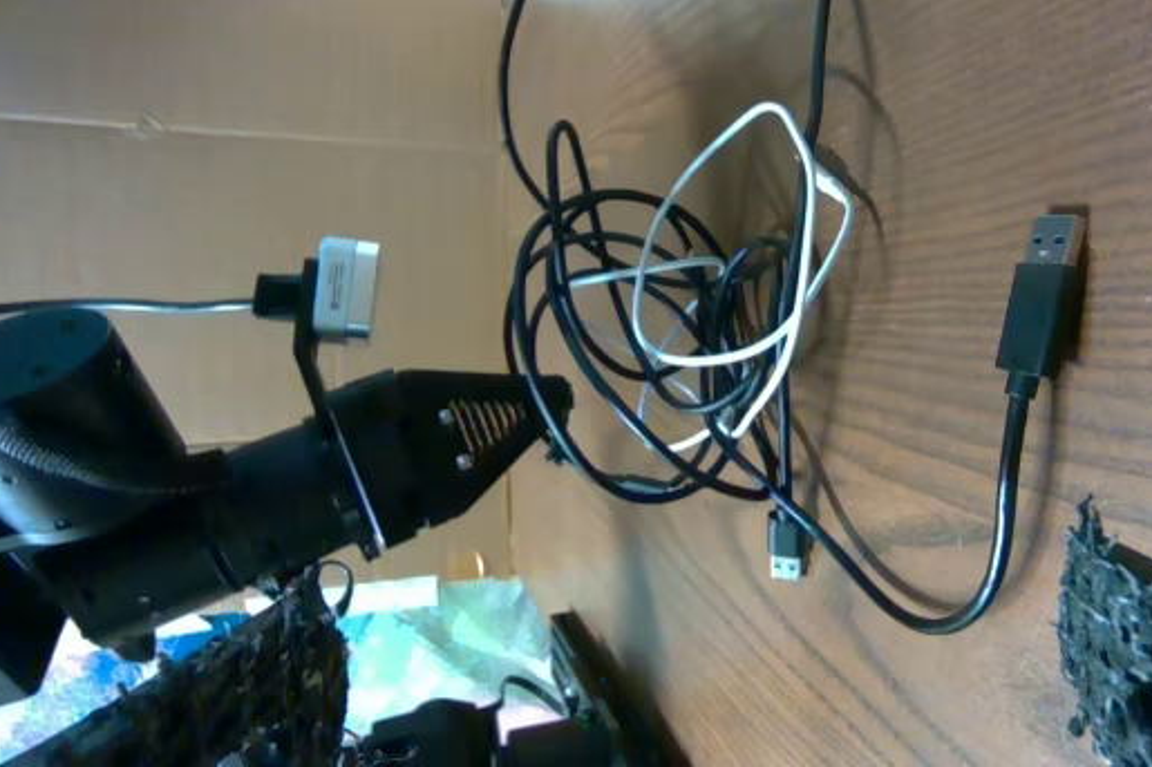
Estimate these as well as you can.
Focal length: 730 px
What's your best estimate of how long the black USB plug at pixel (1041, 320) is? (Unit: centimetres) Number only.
4.4
